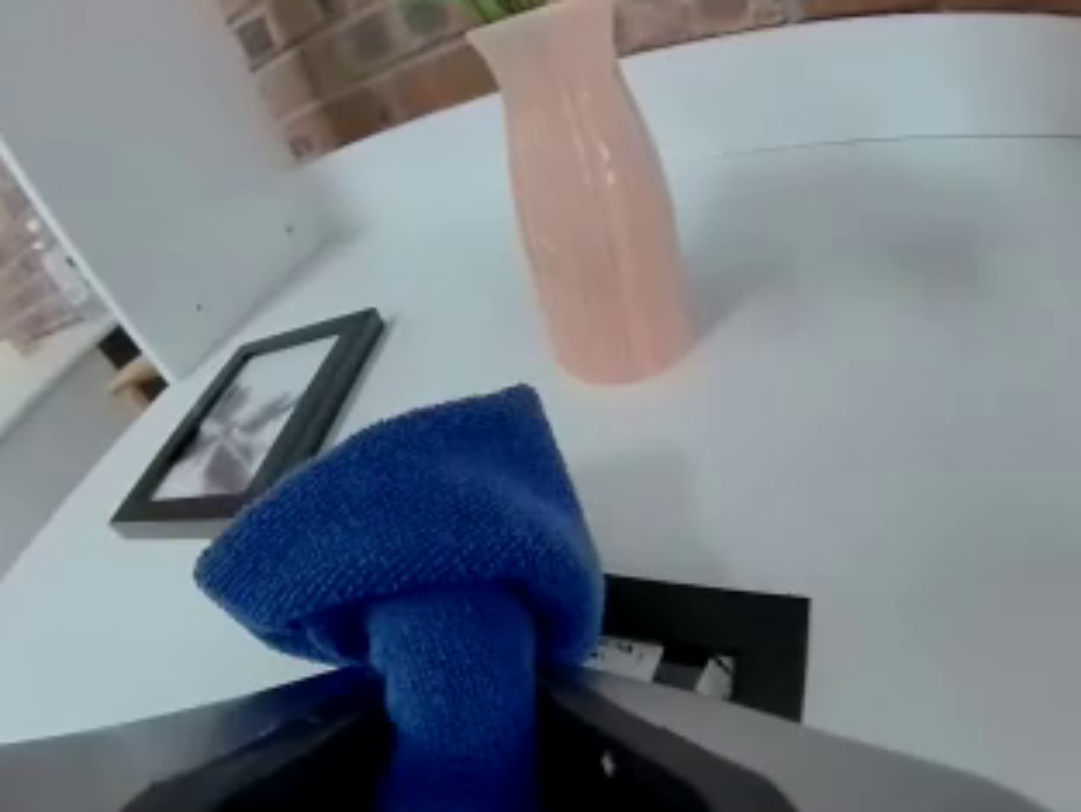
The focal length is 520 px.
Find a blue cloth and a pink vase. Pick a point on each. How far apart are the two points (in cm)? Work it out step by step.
Blue cloth: at (426, 551), depth ≈ 8.9 cm
Pink vase: at (595, 212), depth ≈ 15.6 cm
Gap in the image plane ≈ 9.9 cm
Depth gap = 15.6 - 8.9 = 6.7 cm
Straight-line distance = √(gap in the image plane² + depth gap²) = √(9.9² + 6.7²) = 12.0 cm
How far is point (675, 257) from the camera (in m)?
0.17
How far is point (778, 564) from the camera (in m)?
0.12
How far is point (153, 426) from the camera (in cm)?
33.8
